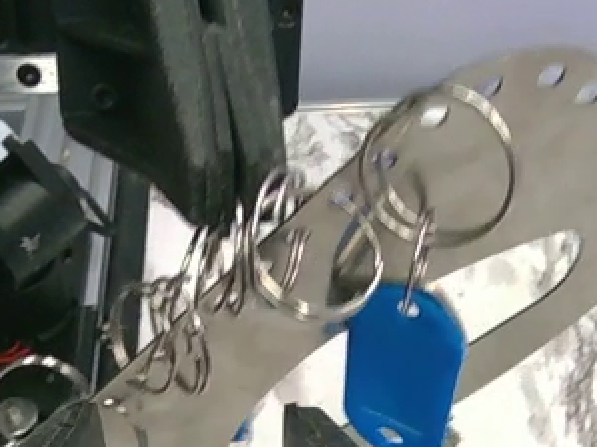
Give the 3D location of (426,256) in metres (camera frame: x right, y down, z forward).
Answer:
(0.020, 0.006, 0.127)

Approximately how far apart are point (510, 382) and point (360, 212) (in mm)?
448

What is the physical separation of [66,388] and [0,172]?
0.520 ft

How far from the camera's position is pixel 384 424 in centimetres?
14.4

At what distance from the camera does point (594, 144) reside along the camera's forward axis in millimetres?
130

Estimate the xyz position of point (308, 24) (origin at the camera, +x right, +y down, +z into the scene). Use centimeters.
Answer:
(0.7, -17.8, 74.2)

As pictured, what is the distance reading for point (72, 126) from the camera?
0.183m

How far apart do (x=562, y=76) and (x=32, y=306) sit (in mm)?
461

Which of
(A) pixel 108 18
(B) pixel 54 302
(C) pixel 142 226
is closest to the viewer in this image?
(A) pixel 108 18

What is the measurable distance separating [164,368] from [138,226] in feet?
1.677

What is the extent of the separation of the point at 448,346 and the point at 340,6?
63.8 centimetres

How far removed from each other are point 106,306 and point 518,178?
0.495 m

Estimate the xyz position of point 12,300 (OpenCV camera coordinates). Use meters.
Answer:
(-0.191, 0.051, 0.506)

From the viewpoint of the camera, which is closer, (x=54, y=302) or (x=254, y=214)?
(x=254, y=214)

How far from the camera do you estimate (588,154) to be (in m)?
0.130

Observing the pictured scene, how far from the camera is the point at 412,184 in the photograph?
124 millimetres

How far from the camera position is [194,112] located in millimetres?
129

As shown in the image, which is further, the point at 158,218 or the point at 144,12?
the point at 158,218

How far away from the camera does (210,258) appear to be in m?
0.128

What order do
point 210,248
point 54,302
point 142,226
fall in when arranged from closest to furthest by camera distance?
point 210,248, point 54,302, point 142,226

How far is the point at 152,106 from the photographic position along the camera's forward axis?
0.523 feet

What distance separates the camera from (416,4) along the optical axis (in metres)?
0.739

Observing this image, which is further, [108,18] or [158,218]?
[158,218]
